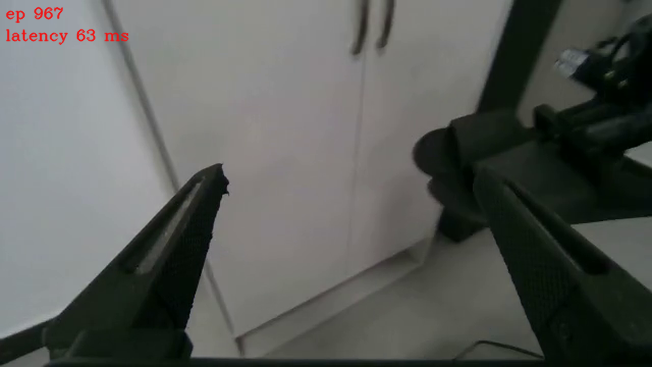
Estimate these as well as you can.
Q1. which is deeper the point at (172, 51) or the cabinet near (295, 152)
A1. the cabinet near (295, 152)

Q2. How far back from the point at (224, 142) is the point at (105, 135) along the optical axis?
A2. 19.0 centimetres

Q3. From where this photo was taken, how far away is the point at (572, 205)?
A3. 26.6 centimetres

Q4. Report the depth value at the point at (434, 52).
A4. 48.6 centimetres

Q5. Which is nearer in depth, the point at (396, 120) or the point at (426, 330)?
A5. the point at (396, 120)

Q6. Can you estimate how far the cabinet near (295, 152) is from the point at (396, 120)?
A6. 18.1 centimetres

